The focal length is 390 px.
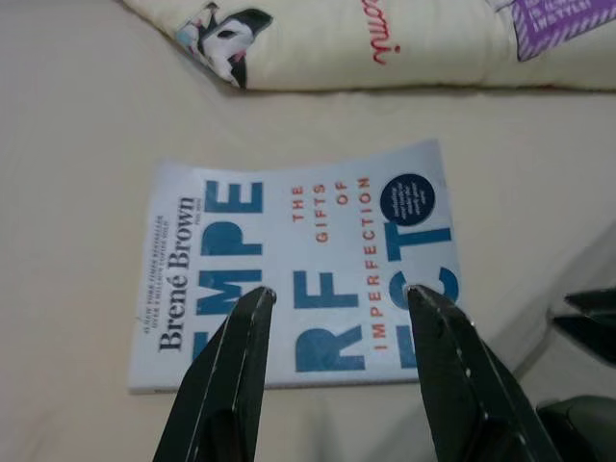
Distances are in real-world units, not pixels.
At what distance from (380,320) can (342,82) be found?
1.030ft

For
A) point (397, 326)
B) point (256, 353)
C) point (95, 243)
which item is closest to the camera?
point (256, 353)

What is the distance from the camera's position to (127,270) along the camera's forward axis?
0.27m

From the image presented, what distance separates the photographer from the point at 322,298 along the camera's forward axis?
0.24 metres

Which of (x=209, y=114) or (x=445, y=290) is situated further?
(x=209, y=114)

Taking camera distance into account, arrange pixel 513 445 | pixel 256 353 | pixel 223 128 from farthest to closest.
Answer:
pixel 223 128 → pixel 256 353 → pixel 513 445

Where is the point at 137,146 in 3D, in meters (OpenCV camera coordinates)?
(-0.165, -0.084, 0.377)

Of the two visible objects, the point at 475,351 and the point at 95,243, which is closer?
the point at 475,351

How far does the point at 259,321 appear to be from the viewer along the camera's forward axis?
9.3 centimetres

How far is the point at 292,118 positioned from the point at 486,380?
381mm

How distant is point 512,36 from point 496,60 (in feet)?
0.09

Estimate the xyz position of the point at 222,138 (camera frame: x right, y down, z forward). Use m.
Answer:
(-0.085, -0.095, 0.391)

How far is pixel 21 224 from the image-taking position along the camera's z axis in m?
0.30

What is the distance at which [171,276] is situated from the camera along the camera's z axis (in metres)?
0.24

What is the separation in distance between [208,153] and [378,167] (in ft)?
0.57

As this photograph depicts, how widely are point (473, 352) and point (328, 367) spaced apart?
0.16 m

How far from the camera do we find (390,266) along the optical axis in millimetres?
253

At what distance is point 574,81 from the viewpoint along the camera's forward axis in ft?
1.55

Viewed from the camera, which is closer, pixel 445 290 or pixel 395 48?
pixel 445 290

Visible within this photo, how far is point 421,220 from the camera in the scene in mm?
260

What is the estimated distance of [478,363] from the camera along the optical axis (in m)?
0.07

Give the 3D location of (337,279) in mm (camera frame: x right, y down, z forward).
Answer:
(18, 29, 249)

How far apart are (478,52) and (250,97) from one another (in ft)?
0.85
